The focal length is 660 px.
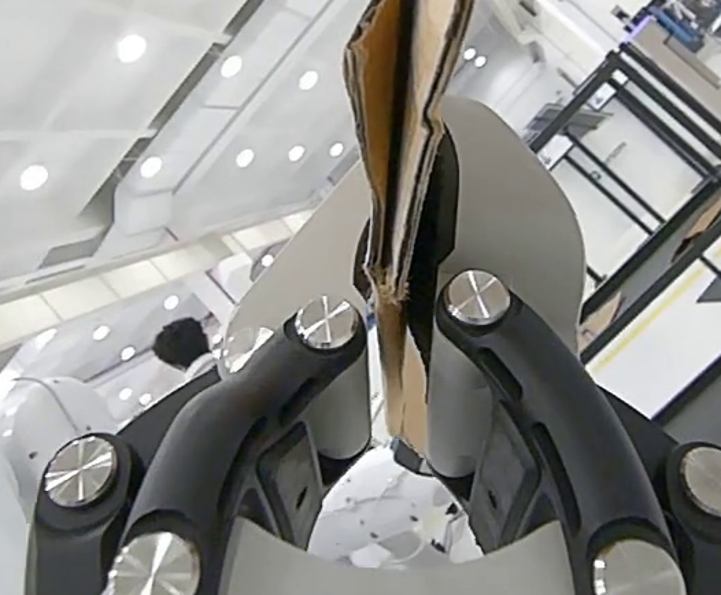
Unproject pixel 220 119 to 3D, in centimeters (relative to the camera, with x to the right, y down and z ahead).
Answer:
(-138.2, -149.8, 580.3)

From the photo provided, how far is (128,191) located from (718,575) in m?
6.133

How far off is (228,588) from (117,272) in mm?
6358

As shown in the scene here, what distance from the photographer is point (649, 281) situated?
5.565 feet

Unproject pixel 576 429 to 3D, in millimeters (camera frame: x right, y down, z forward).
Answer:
(23, 15, 77)

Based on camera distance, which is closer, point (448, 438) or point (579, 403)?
point (579, 403)

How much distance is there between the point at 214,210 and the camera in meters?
6.577

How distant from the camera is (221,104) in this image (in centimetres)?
563.8

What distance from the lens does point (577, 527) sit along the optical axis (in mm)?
71

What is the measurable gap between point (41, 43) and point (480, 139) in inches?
179.23

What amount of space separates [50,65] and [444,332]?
470.7 centimetres

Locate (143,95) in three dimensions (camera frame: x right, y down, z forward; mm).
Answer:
(-1716, -1440, 4839)

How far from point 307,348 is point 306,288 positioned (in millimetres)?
15

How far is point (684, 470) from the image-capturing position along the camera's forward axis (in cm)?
7.5

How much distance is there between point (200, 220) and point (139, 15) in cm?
256.4

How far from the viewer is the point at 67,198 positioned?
5097mm

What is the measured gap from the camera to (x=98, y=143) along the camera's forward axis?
4.895 meters

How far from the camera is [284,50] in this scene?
5.557 m

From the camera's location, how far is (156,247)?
6.408 meters
